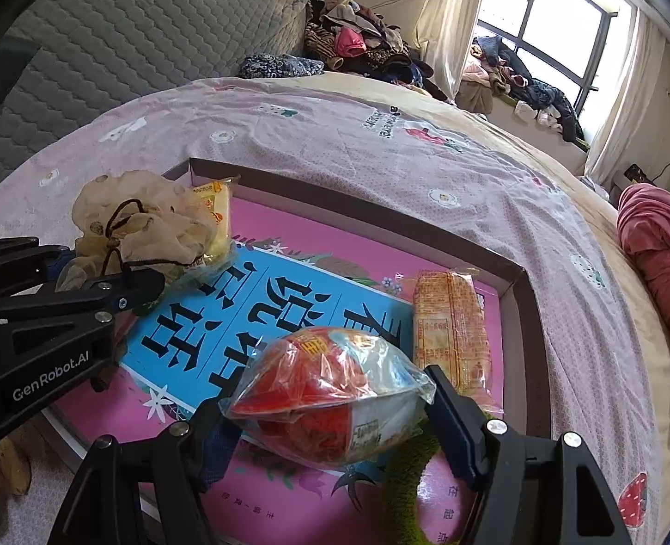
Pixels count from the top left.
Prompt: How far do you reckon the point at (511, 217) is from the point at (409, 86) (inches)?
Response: 58.9 inches

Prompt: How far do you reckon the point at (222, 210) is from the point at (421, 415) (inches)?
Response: 6.3 inches

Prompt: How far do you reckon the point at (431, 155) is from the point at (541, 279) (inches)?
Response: 9.6 inches

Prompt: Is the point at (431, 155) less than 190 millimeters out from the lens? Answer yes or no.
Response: no

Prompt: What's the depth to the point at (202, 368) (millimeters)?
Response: 130 millimeters

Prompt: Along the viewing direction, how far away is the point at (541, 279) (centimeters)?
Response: 22.9 centimeters

